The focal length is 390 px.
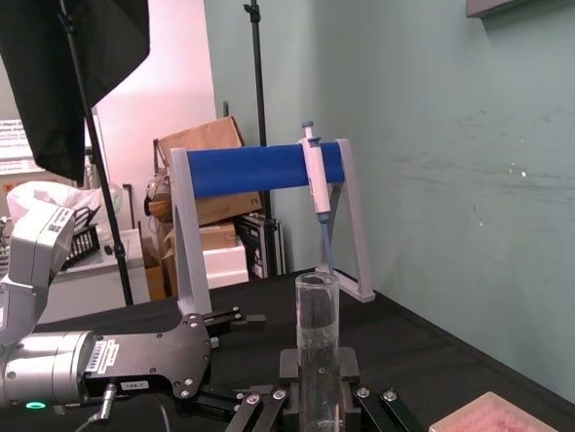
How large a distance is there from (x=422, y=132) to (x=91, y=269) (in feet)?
3.250

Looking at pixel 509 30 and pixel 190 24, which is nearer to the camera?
pixel 509 30

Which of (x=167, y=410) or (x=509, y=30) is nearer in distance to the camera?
(x=167, y=410)

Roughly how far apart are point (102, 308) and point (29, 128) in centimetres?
54.3

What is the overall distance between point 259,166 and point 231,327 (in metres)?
0.295

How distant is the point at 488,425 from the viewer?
0.994 feet

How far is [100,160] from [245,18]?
123.0cm

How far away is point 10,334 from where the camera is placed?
276mm

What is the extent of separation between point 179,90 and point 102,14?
60.41 inches

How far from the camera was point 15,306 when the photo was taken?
258mm

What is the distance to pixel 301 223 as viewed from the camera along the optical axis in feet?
5.441

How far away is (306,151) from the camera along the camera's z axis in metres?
0.614

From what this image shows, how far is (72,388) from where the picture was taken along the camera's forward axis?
0.288m

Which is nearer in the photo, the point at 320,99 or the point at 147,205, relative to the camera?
the point at 320,99

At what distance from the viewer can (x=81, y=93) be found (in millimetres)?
1022

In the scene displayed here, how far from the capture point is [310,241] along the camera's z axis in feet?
5.266

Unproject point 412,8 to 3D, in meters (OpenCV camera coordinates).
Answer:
(0.292, -0.483, 0.892)

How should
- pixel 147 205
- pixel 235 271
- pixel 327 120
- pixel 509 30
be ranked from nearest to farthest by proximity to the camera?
pixel 509 30
pixel 327 120
pixel 235 271
pixel 147 205

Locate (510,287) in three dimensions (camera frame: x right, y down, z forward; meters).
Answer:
(0.451, 0.144, 0.760)

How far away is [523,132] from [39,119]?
3.589 feet

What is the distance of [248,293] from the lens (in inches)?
28.73

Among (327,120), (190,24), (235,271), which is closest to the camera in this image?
(327,120)

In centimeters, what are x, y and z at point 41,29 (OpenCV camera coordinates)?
(-61.2, -46.4, 97.2)
